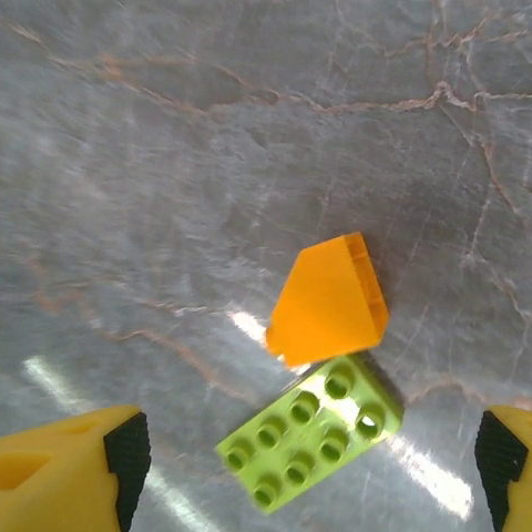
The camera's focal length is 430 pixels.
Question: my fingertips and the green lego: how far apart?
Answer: Approximately 62 mm.

